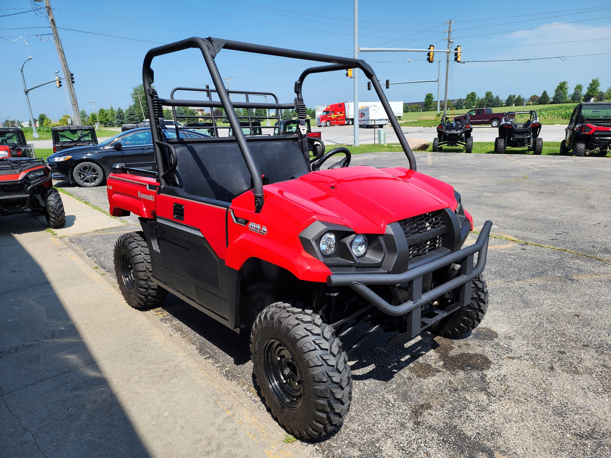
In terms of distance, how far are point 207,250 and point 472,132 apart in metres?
35.1

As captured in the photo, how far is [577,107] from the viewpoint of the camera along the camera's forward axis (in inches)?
594

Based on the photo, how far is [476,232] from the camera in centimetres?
636

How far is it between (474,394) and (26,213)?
7363 millimetres

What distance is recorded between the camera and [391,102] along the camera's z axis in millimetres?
59500

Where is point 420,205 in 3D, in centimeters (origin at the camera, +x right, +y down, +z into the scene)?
(66, -14, 243)

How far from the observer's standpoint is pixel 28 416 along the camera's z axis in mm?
2613

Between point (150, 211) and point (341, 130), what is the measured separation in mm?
43307

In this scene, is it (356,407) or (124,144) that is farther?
(124,144)

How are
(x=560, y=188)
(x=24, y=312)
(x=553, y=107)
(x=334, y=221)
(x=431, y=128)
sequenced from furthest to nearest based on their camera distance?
(x=553, y=107), (x=431, y=128), (x=560, y=188), (x=24, y=312), (x=334, y=221)

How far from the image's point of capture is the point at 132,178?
3.82 meters

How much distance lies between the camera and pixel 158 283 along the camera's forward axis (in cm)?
359

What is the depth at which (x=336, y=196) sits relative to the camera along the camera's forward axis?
2.43m

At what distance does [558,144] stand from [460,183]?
472 inches

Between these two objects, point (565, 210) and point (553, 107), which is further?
point (553, 107)

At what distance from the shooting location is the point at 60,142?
17469mm

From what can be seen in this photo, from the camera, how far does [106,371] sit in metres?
3.07

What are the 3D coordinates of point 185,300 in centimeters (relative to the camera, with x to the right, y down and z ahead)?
(-92, 54, 321)

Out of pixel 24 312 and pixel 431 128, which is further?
pixel 431 128

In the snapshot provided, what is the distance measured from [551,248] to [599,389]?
312 cm

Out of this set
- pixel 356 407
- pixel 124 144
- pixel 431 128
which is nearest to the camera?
pixel 356 407

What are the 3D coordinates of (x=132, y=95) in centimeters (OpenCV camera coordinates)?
(-3168, -2439, 7719)

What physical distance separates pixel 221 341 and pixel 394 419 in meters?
1.56
